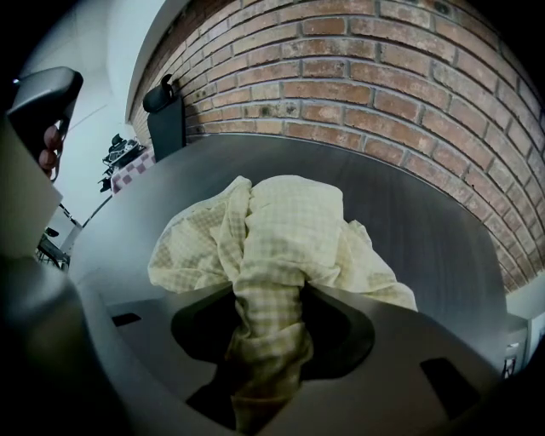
Straight-line distance, the surface at (x=359, y=246) to the pale yellow checked cloth garment at (x=289, y=222)?
A. 46 millimeters
B. 73 millimeters
B
The surface at (x=178, y=194) and the pale yellow checked cloth garment at (x=289, y=222): which is further from the camera?
A. the pale yellow checked cloth garment at (x=289, y=222)
B. the surface at (x=178, y=194)
B
From the camera, how far is the surface at (x=310, y=275)?
A. 165 millimeters
B. 85 millimeters
C. 44 millimeters
B
In this picture, how far from the camera is the surface at (x=208, y=120)?
A. 261 millimeters
B. 494 millimeters
B
Which sits in front relative to the camera, the surface at (x=179, y=324) or the surface at (x=370, y=272)?
A. the surface at (x=370, y=272)
B. the surface at (x=179, y=324)
B
Estimate how far from the lens the surface at (x=381, y=201) is.
A. 336 millimeters
B. 170 millimeters
C. 665 millimeters
D. 86 millimeters
B
